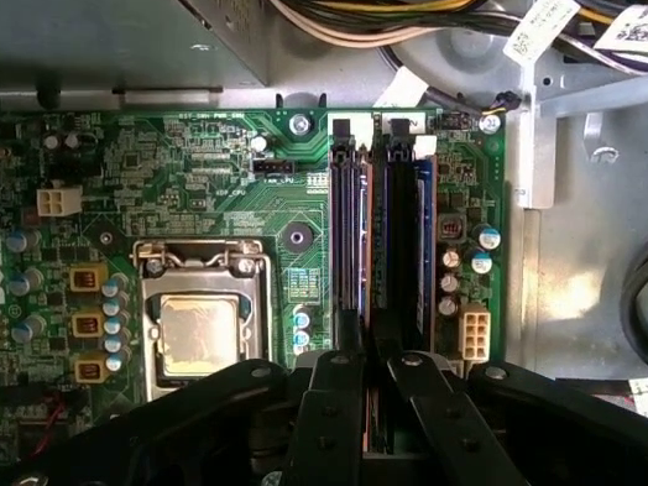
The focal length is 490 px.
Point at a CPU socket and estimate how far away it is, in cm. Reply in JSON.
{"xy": [205, 288], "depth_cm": 18.8}
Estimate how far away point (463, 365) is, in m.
0.185
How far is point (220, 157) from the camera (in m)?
0.188
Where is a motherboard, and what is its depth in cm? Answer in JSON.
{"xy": [123, 254], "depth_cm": 19.1}
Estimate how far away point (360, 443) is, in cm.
8.0
